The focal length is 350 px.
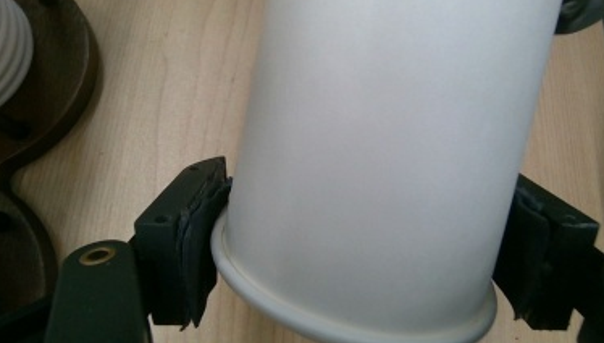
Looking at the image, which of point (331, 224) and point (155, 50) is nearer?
point (331, 224)

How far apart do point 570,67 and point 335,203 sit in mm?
228

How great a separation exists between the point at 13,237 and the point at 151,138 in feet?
0.210

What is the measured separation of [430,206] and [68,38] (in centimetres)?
17.7

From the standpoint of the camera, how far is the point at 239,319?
14.6cm

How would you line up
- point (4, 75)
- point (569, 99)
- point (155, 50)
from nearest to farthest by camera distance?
point (4, 75) → point (155, 50) → point (569, 99)

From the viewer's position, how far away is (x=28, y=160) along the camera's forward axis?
150 mm

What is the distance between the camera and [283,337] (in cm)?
14.7

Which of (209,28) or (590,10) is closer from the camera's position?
(590,10)

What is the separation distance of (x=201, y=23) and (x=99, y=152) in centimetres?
8.2

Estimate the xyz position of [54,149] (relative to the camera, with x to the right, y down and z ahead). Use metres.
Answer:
(-0.110, -0.010, 0.155)

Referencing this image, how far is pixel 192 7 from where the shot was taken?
184 mm

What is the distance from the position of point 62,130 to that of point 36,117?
0.40 inches

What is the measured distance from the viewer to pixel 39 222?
14.4cm

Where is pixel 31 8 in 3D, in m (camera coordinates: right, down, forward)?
(-0.122, -0.074, 0.160)

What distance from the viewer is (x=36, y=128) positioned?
14.6 centimetres

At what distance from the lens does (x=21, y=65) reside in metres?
0.147

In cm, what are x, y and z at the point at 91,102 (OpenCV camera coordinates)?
(-9.8, -3.2, 16.3)

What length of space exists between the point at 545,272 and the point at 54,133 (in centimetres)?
17.7

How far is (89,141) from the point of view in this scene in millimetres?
158

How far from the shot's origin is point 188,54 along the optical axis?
17.6 cm

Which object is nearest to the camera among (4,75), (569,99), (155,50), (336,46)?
(336,46)

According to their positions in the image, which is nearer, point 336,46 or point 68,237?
point 336,46
